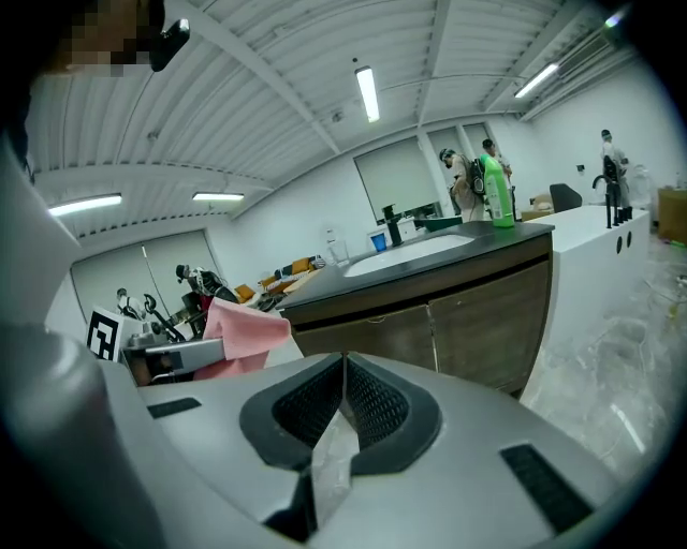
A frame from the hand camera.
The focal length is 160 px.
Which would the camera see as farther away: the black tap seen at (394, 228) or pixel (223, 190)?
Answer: pixel (223, 190)
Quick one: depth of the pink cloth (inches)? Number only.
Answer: 7.0
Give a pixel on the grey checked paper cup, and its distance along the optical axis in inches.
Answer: not in view
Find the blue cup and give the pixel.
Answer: (378, 241)
